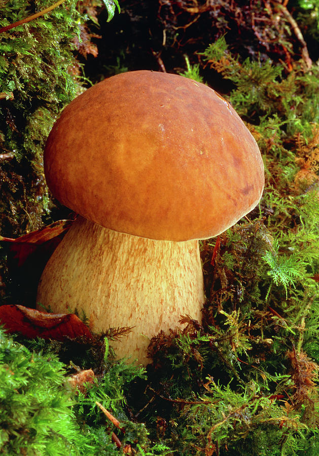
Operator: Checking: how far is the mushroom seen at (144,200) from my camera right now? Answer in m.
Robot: 0.225 m.
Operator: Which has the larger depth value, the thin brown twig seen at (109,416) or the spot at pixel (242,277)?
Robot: The spot at pixel (242,277) sits farther back.
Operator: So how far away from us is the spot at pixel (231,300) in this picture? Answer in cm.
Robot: Somewhere near 28.7 cm.
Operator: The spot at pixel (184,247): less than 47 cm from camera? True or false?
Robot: true
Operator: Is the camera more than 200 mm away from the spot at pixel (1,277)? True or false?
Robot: true
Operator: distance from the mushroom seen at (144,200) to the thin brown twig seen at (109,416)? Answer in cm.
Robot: roughly 9.5 cm
